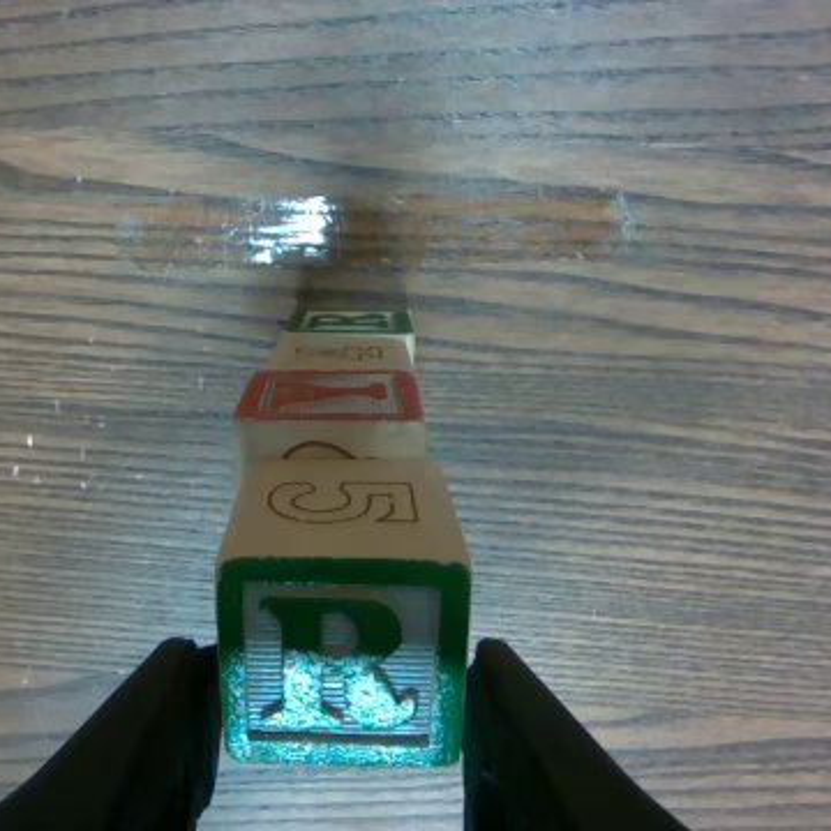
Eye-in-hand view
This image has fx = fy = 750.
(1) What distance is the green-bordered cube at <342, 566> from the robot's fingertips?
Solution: Looks like 0.02 meters.
